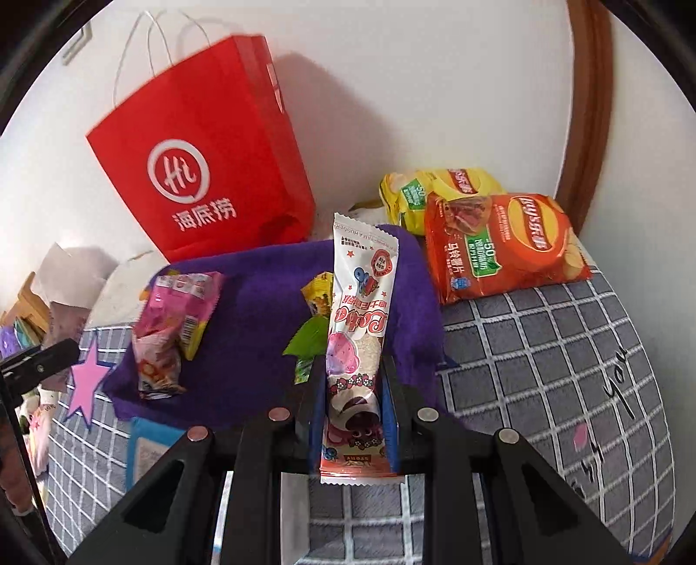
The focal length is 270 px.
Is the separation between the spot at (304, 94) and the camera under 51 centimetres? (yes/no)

Yes

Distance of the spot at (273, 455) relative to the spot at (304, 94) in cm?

Around 37.5 centimetres

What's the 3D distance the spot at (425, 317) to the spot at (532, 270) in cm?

Around 13.0 centimetres

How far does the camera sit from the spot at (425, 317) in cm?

Around 20.0 centimetres

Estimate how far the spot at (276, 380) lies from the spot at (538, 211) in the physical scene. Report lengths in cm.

Around 31.0 centimetres

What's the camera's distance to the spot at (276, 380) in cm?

Around 22.4 centimetres

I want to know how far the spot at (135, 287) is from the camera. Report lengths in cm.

Around 36.9 centimetres

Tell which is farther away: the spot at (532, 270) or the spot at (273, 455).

The spot at (532, 270)

